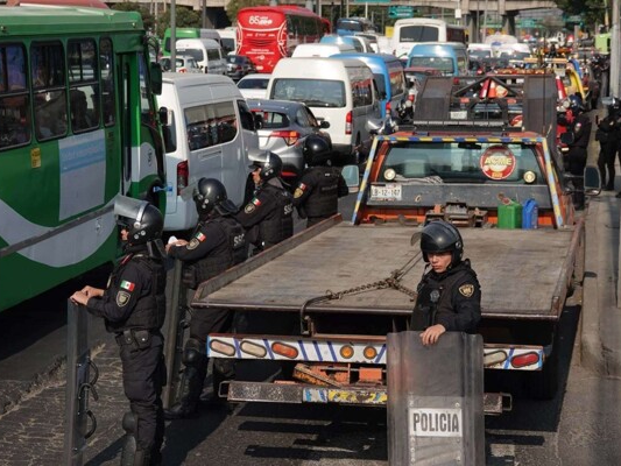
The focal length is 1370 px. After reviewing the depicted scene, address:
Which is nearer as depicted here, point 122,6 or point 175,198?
point 175,198

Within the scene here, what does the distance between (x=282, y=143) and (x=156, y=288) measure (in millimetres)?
15378

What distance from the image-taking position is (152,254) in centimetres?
767

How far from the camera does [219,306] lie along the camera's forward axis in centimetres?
812

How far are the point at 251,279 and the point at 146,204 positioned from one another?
146 cm

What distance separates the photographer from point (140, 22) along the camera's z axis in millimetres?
14616

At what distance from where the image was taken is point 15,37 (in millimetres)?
11203

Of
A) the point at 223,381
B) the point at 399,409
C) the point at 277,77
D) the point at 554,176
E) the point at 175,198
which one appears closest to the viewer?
the point at 399,409

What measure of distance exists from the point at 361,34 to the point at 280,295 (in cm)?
5797

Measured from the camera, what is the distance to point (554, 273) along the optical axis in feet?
30.5

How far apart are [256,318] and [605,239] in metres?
9.69

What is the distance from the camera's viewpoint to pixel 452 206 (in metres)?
12.1

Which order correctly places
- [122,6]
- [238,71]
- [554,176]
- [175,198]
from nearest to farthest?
[554,176], [175,198], [238,71], [122,6]

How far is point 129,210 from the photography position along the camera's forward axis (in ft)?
25.2

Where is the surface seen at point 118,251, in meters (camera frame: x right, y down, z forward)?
(-1.95, 0.18, 13.84)

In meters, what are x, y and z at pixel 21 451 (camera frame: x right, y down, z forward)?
(-1.77, 1.34, 8.37)

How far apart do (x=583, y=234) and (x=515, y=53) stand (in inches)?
2112

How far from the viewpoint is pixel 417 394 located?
6552mm

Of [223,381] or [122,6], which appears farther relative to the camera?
[122,6]

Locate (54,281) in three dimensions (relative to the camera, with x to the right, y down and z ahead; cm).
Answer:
(-227, 43, 1205)

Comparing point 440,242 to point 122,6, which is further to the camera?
point 122,6

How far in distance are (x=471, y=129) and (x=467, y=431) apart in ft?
21.0

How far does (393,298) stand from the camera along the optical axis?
829 centimetres
